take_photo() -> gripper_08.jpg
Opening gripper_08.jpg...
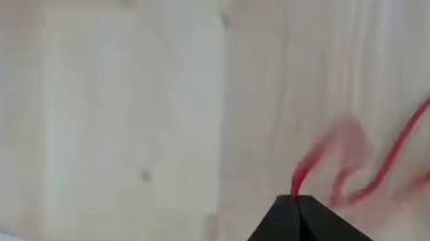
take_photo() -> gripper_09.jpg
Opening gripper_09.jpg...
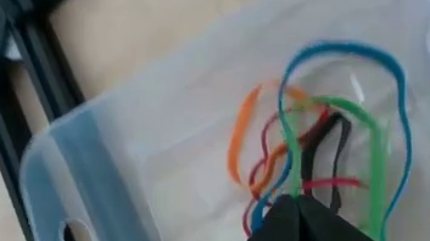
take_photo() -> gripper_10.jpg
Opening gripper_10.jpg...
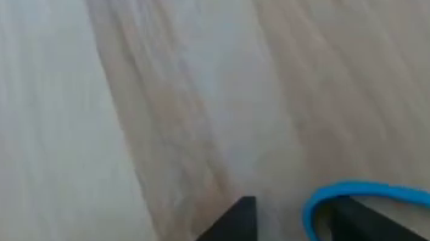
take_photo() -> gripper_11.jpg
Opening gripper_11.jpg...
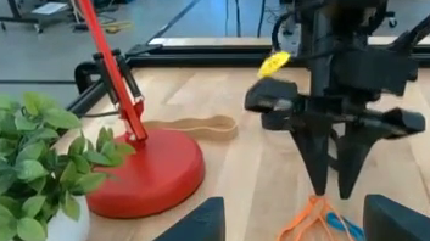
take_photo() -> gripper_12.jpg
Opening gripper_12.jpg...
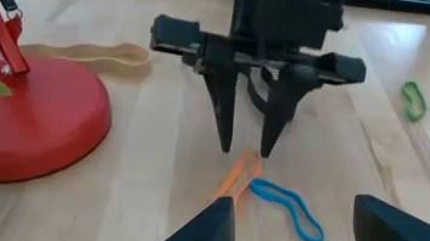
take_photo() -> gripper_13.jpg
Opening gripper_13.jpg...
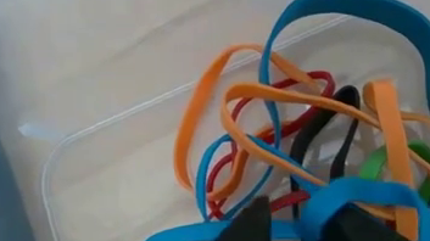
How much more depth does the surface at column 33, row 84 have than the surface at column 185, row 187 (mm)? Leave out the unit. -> 34
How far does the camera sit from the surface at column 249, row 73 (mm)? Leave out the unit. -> 172
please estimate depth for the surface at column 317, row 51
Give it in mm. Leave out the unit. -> 166
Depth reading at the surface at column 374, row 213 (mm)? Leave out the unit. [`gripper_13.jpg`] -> 105
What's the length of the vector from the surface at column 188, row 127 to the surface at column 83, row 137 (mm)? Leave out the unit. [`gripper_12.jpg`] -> 96
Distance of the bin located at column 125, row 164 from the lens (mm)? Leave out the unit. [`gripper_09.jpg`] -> 278
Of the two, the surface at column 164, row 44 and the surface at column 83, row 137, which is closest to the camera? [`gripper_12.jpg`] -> surface at column 164, row 44
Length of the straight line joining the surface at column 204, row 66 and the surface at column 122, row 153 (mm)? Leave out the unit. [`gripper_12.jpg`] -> 112
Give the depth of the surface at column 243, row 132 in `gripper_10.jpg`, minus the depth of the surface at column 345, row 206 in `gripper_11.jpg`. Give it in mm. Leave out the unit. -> -292
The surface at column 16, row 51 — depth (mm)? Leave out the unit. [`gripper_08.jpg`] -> 220
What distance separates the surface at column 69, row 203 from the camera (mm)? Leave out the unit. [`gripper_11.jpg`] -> 319
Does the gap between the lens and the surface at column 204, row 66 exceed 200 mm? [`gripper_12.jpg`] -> yep
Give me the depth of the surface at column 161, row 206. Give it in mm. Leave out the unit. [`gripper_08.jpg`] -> 204
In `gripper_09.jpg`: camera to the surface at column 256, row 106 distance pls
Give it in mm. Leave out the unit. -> 243
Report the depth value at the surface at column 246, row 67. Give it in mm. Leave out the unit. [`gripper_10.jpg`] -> 114
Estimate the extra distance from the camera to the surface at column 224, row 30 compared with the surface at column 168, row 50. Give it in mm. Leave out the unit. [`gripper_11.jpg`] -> 2847
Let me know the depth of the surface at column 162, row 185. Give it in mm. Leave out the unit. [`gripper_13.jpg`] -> 172
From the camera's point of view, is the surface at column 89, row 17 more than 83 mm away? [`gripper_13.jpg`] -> yep
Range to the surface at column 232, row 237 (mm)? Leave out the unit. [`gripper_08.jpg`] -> 196
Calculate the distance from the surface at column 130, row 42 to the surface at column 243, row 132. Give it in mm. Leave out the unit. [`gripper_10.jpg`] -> 41
